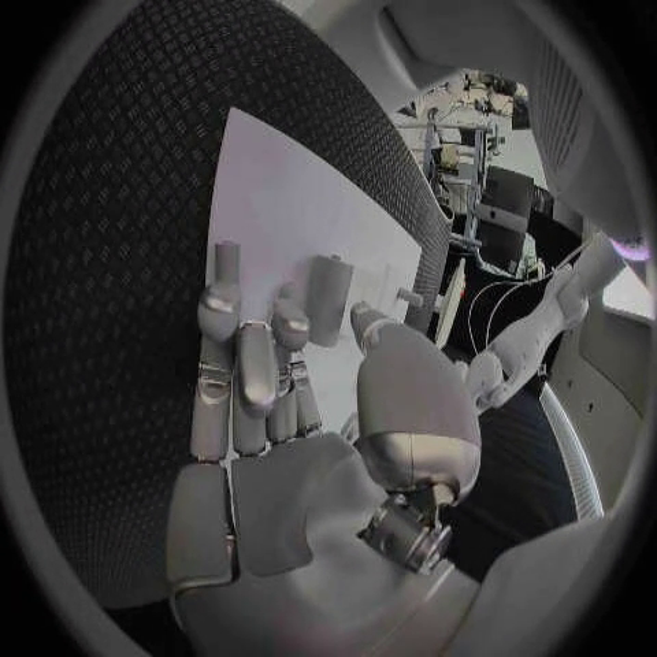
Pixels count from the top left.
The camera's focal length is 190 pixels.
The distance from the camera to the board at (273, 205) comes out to 114 millimeters.
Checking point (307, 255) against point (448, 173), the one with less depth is point (307, 255).
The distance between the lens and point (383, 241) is 228 millimeters.
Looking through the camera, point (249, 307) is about 125 millimeters away.
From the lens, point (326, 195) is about 142 millimeters away.
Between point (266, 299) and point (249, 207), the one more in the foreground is point (249, 207).
